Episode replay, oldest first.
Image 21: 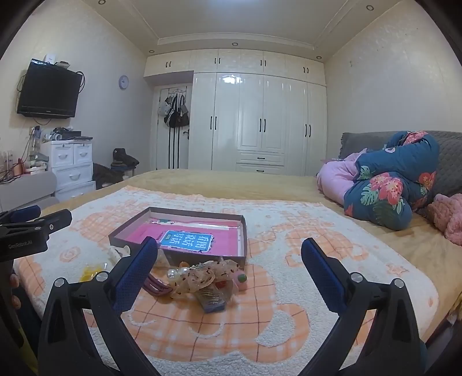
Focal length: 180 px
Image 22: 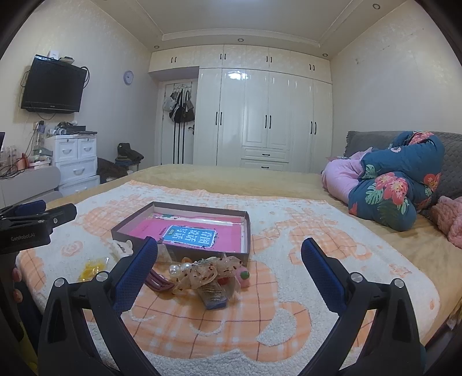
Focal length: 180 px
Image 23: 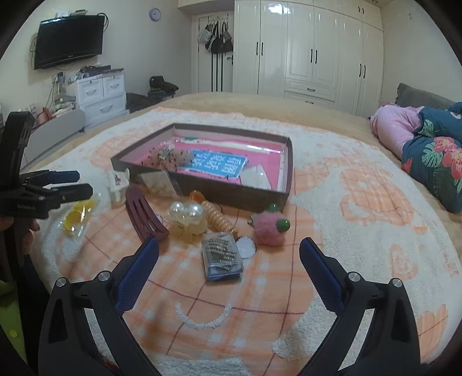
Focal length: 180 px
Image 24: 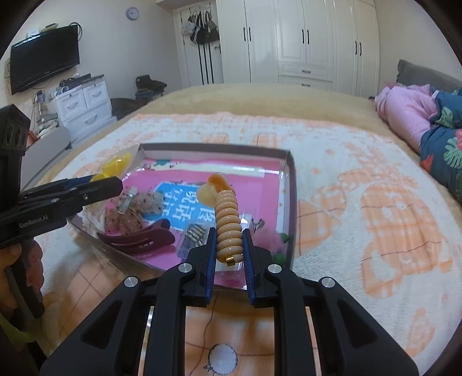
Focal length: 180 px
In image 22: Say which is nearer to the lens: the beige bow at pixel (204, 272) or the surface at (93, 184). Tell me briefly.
The beige bow at pixel (204, 272), it seems.
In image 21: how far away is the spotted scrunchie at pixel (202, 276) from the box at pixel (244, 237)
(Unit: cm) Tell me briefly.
approx 21.8 cm
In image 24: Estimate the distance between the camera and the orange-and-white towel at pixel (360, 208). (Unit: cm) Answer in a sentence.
The depth is 20.3 cm.
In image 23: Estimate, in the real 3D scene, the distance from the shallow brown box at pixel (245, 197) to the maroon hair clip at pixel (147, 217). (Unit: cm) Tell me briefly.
Roughly 12.6 cm in a straight line.
